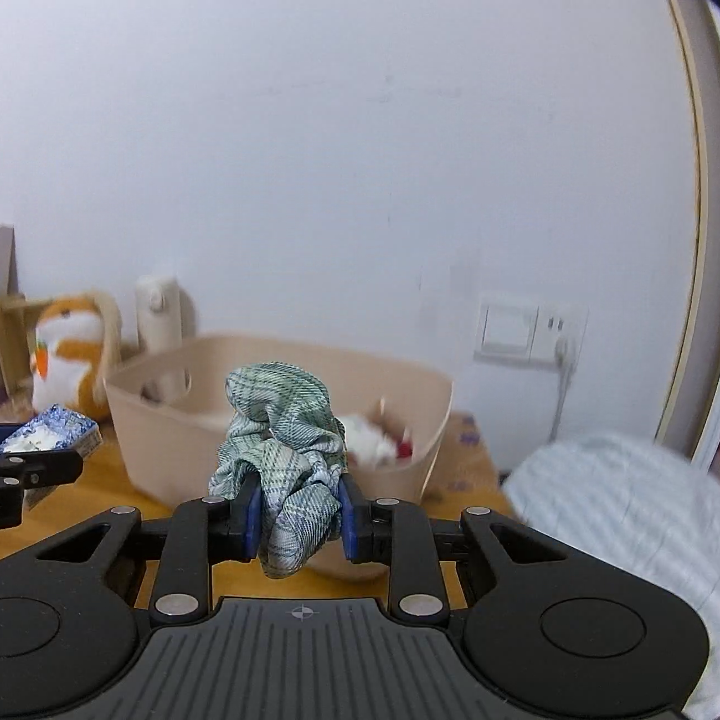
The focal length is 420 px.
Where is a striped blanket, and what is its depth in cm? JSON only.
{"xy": [626, 510], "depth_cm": 31.5}
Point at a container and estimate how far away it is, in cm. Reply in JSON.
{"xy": [421, 399], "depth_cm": 40.2}
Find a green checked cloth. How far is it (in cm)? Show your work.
Location: (285, 443)
Edge pixels: (216, 467), (345, 474)
Size in the image = sqrt((345 - 216)^2 + (474 - 467)^2) = 129 px
Physical size: about 4.3 cm
Depth = focal length * physical size / size in the image = 420 * 4.3 / 129 = 14.0 cm
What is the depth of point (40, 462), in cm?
16.6
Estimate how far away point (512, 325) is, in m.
0.52
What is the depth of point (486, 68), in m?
0.39
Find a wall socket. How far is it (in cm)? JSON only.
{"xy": [550, 338], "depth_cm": 51.3}
